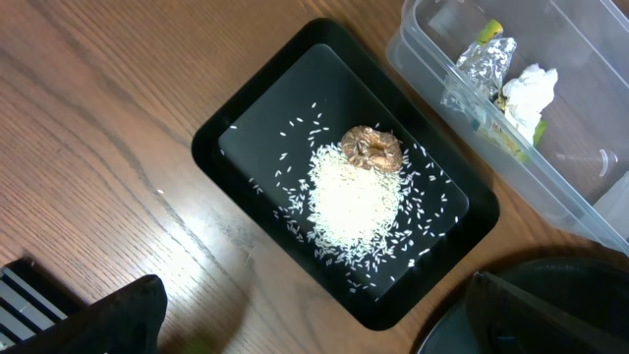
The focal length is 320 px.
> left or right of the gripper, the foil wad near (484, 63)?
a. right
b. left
a.
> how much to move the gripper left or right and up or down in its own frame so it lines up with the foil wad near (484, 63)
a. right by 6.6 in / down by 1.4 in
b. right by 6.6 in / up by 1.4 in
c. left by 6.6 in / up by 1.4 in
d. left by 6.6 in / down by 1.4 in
b.
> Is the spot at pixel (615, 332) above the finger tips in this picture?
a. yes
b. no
b.
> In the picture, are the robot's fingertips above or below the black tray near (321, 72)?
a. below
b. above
a.
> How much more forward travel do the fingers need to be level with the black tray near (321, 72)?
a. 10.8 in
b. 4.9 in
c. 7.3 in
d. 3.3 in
a.
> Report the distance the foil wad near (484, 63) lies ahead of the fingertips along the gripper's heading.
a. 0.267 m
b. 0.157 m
a.
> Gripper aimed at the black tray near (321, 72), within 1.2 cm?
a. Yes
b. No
b.
